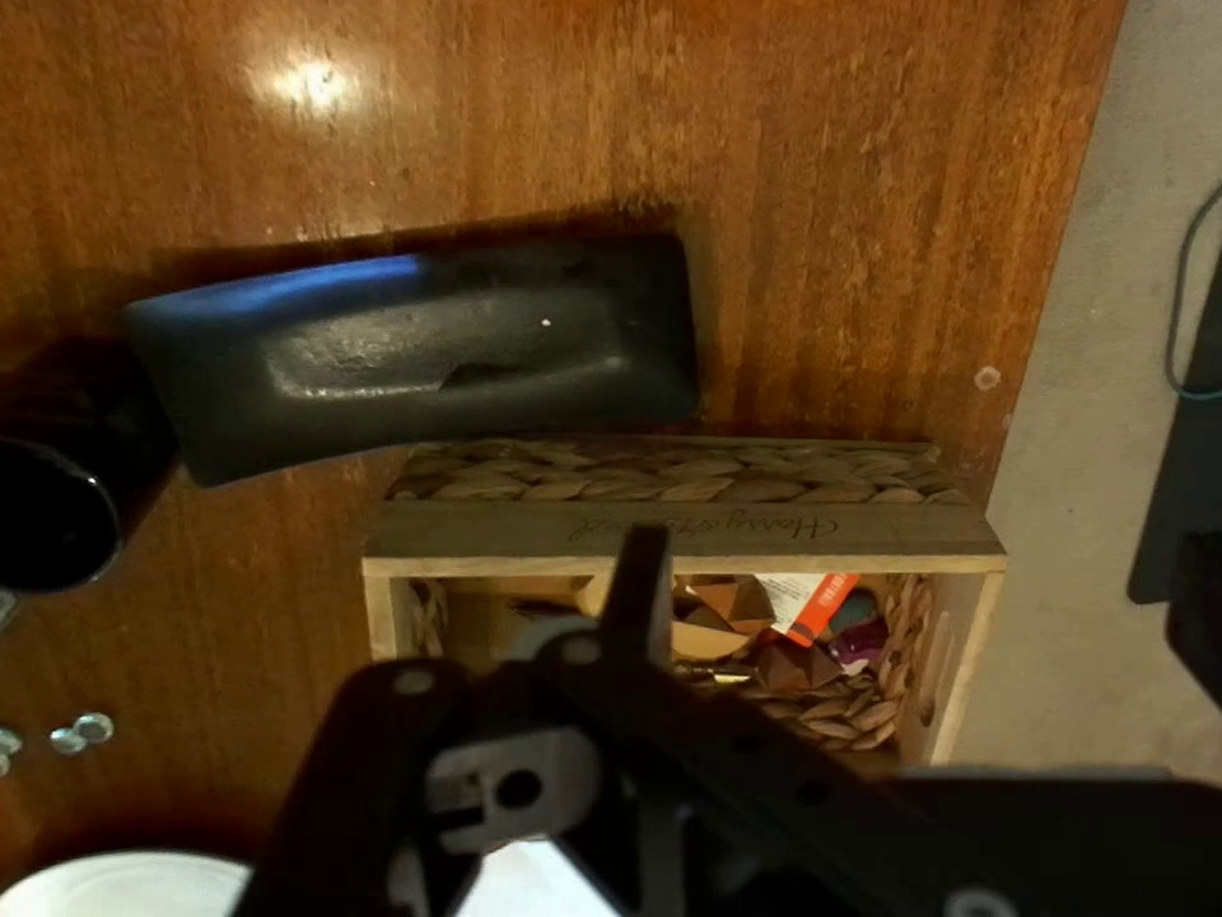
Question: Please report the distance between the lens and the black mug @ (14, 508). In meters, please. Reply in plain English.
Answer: Looking through the camera, the black mug @ (14, 508) is about 0.42 meters away.

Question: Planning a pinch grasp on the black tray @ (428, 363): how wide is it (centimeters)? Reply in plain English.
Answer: The black tray @ (428, 363) is roughly 10 centimeters across.

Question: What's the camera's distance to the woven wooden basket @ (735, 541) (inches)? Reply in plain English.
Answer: In camera coordinates, the woven wooden basket @ (735, 541) has a depth of 17 inches.

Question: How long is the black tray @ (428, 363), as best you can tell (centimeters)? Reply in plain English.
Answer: Along its longest axis, the black tray @ (428, 363) measures 25 centimeters.

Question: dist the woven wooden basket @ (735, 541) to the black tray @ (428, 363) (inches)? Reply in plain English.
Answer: The woven wooden basket @ (735, 541) and the black tray @ (428, 363) are 7 inches apart.

